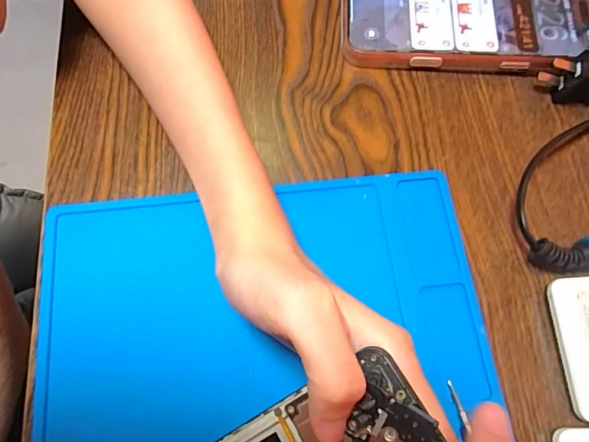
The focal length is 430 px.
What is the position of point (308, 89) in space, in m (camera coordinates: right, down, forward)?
(0.009, -0.083, 0.282)

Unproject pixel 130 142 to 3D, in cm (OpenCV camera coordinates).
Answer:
(-10.0, -4.7, 26.2)

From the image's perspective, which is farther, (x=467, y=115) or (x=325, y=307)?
(x=467, y=115)

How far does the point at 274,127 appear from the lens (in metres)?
0.271

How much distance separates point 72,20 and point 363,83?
0.197 m

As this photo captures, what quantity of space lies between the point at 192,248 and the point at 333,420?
0.132 m

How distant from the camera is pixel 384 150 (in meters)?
0.267

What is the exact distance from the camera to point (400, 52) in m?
0.282

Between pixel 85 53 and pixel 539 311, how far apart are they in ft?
1.038

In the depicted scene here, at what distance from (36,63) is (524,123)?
1.298 m

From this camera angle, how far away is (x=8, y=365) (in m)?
0.268

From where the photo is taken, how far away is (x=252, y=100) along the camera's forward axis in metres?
0.277

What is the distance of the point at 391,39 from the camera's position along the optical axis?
0.286 m

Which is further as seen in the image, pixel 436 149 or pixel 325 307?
pixel 436 149

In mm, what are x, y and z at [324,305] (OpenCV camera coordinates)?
(10, 29, 142)

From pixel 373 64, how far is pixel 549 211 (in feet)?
0.461

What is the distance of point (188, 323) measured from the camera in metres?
0.226

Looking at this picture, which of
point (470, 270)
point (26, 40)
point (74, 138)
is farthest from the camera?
point (26, 40)

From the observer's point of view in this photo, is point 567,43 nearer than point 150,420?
No

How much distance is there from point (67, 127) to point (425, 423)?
10.03 inches

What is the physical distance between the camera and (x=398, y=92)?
0.931 ft

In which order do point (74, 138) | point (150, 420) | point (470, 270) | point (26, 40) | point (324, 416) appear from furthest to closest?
point (26, 40), point (74, 138), point (470, 270), point (150, 420), point (324, 416)

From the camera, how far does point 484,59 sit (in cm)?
28.2
